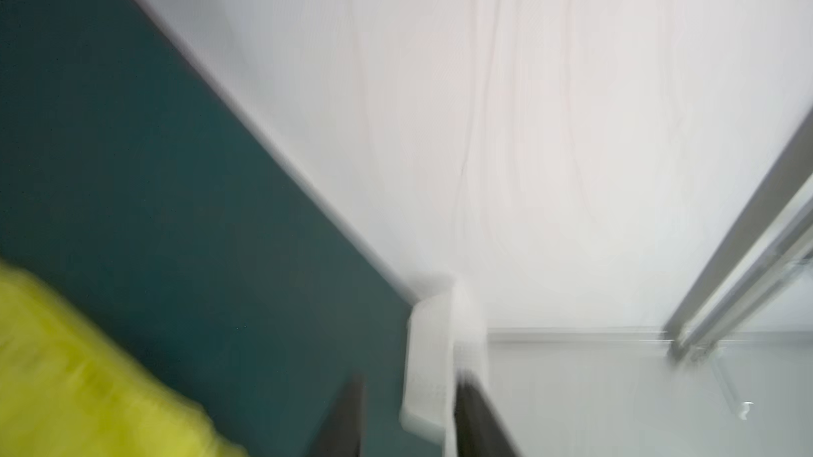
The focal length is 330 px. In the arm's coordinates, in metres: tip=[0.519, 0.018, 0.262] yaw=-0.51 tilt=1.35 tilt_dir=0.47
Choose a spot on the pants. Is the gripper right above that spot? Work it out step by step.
Pants: pixel (68, 387)
Going straight down, the gripper lands at: (4, 398)
Offset right in the picture: about 0.024 m
Offset up in the picture: about 0.006 m
Picture right, in the arm's axes = (cos(yaw), sin(yaw)) = (cos(-0.51), sin(-0.51)) = (0.873, -0.488)
Picture up, in the arm's axes = (-sin(yaw), cos(yaw)) = (0.488, 0.873)
Move = offset right * picture right + offset up * picture up = 0.024 * (0.873, -0.488) + 0.006 * (0.488, 0.873) = (0.024, -0.006) m
Target = tip + move = (0.519, 0.018) + (0.024, -0.006) = (0.543, 0.012) m
Length of the move = sqrt(0.024^2 + (-0.006)^2) = 0.025 m
Lined up (within 0.02 m)? 0.025 >= 0.02, so no
